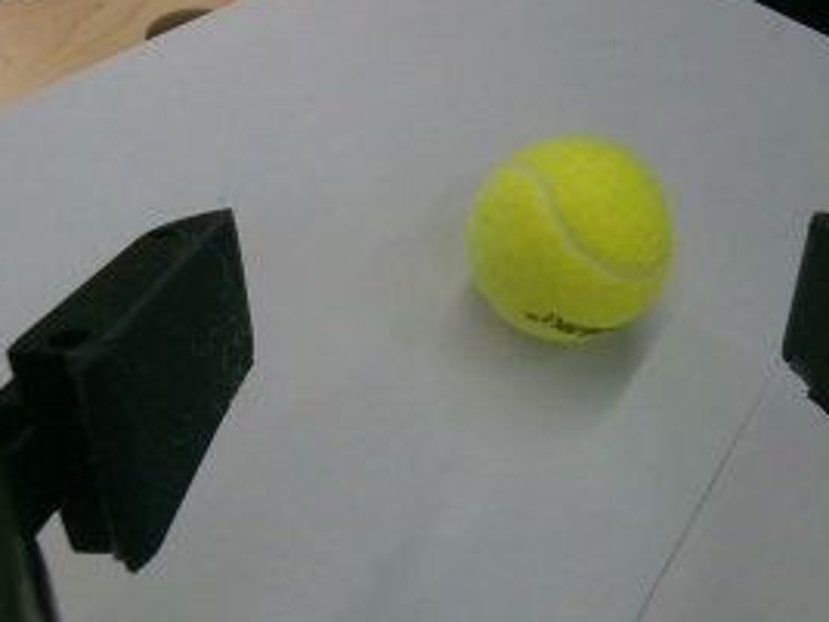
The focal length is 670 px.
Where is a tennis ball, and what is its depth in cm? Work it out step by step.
Pixel: (570, 230)
Endpoints: (569, 137), (569, 341)
Span in the image = 341 − 137 = 204 px
Actual span ≈ 6.2 cm
Depth = focal length × actual span ÷ span in the image = 670 × 6.2 ÷ 204 = 20.4 cm
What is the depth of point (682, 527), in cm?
20.2
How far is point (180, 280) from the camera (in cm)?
8.1
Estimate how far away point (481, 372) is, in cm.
22.4
